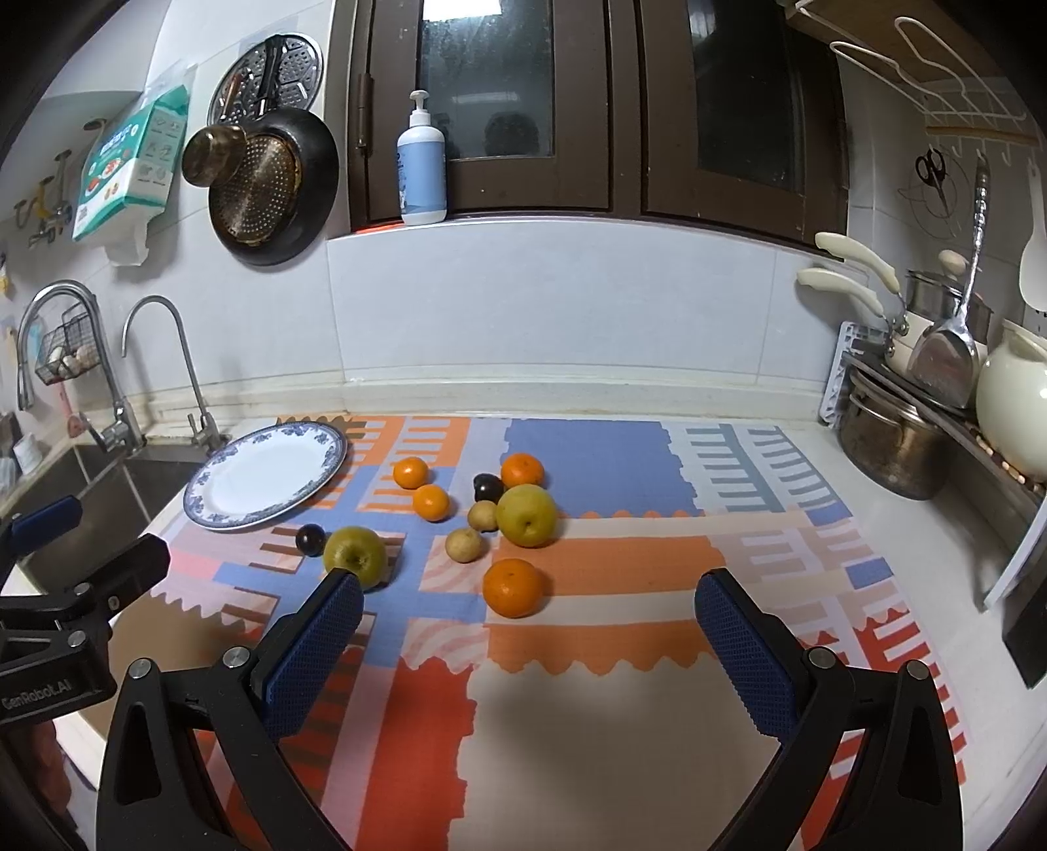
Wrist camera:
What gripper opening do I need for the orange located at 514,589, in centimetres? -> Approximately 4.0 cm.
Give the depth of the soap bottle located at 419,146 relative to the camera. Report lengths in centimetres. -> Around 36.7 cm.
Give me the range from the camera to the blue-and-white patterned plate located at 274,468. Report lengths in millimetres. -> Estimated at 409 mm.
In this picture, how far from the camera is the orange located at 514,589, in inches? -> Depth: 9.7 in.
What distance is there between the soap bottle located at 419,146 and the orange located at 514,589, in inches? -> I get 19.0 in.
